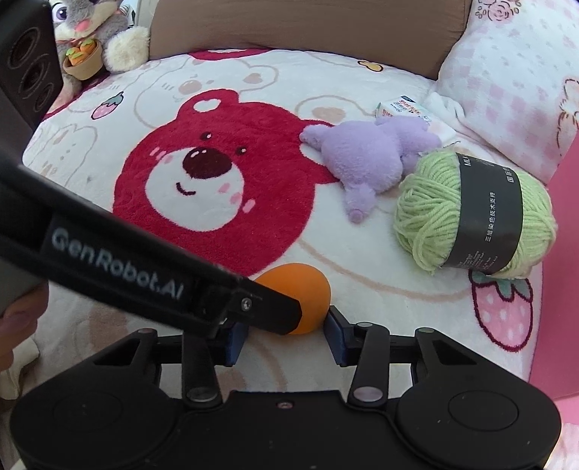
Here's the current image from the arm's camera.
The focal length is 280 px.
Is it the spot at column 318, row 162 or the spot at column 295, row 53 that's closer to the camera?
spot at column 318, row 162
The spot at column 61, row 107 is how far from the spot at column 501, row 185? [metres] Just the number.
0.716
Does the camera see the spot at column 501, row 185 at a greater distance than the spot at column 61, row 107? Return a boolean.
false
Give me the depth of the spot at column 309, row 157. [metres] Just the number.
0.245
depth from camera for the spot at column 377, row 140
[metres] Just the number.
0.207
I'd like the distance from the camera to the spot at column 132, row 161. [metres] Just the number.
0.266
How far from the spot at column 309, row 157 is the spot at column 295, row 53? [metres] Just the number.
0.253
